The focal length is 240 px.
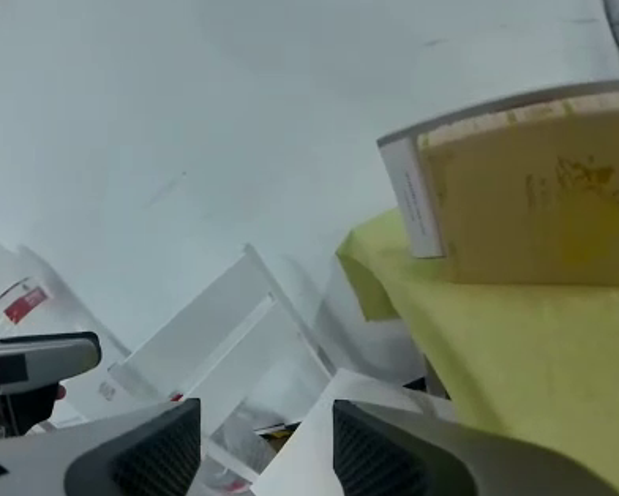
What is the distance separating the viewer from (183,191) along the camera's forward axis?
1.747 feet

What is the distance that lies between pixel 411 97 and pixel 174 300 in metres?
0.82

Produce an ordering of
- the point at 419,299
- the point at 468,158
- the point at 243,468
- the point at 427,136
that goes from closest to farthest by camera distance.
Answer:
the point at 468,158, the point at 427,136, the point at 419,299, the point at 243,468

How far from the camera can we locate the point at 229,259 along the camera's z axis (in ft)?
1.97

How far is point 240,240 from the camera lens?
589 mm

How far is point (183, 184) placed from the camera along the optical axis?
527mm

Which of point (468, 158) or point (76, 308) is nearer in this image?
point (468, 158)

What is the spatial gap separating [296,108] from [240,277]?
39.1 centimetres

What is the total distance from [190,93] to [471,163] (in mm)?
555

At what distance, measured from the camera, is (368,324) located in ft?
2.35

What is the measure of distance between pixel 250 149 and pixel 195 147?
0.13 m

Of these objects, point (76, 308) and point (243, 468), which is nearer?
point (243, 468)

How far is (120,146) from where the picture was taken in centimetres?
47.1

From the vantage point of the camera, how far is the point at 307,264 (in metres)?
0.63

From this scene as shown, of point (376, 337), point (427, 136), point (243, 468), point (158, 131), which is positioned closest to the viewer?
point (427, 136)

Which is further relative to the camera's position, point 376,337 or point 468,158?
point 376,337

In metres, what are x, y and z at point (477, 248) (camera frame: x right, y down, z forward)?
(0.176, -0.004, 0.235)

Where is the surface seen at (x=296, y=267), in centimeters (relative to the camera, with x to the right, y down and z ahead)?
(-3.5, 5.1, 63.1)

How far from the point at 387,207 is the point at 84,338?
0.63 m

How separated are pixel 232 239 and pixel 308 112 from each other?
34.6 cm

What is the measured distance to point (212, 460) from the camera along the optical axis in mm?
509

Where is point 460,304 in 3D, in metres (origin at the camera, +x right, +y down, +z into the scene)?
(0.168, 0.055, 0.245)

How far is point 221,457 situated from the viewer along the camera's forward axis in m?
0.35
